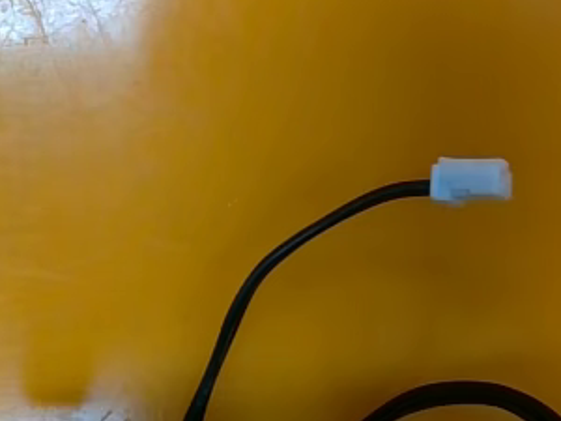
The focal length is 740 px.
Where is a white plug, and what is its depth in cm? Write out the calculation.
Position in the image: (468, 180)
Edges: (429, 181), (511, 181)
Size in pixels = 511 - 429 = 82 px
Actual size ≈ 1.2 cm
Depth = focal length × actual size / size in pixels = 740 × 1.2 / 82 = 10.8 cm
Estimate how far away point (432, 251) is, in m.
0.11
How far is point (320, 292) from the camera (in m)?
0.11
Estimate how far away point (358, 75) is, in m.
0.11
